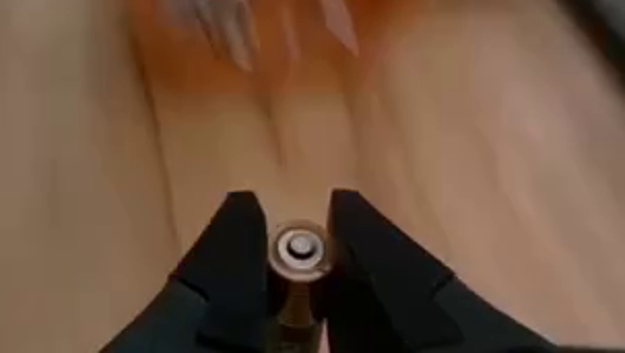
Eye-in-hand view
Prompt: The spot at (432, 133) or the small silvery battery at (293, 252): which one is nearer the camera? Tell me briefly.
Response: Should be the small silvery battery at (293, 252).

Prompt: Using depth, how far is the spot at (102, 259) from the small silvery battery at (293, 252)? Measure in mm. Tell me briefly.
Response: Best guess: 309 mm.

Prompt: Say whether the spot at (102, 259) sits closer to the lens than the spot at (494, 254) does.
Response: Yep

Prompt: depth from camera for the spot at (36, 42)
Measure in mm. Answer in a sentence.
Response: Its depth is about 447 mm.

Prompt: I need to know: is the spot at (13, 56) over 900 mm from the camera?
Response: Nope

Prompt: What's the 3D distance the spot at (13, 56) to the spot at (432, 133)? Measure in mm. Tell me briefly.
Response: About 302 mm, straight-line.

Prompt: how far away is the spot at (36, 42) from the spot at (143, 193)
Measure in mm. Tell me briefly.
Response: Approximately 144 mm.

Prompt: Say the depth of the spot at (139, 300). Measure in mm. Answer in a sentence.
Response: I'd say 367 mm.

